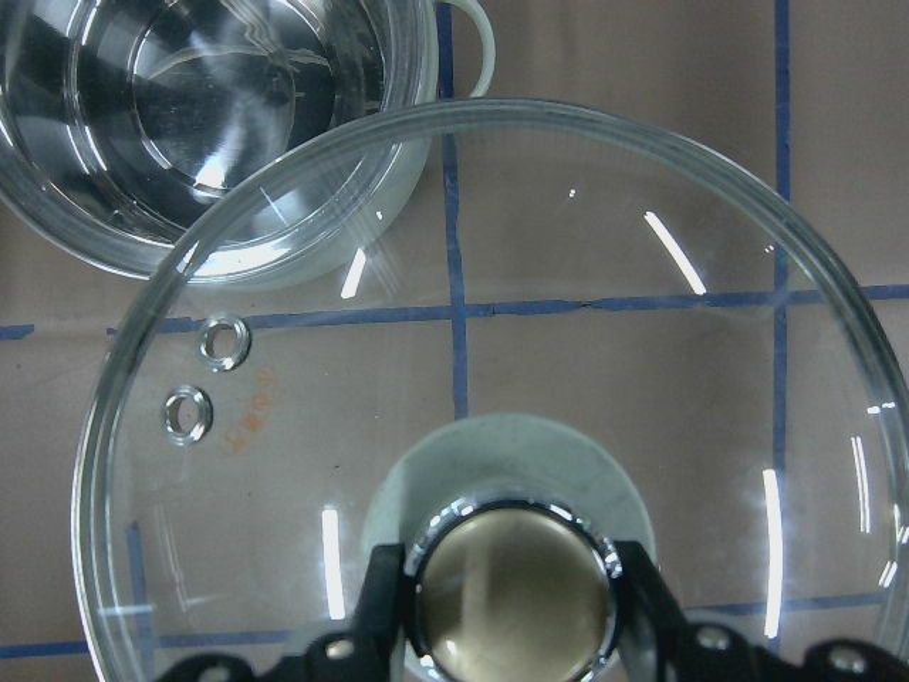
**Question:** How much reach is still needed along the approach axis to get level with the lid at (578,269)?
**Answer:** 0.318 m

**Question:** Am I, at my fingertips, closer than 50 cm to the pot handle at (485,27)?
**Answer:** yep

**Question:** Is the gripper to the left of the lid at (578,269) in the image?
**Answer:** yep

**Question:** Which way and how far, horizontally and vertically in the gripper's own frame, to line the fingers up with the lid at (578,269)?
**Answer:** 0.073 m to the right; 0.074 m up

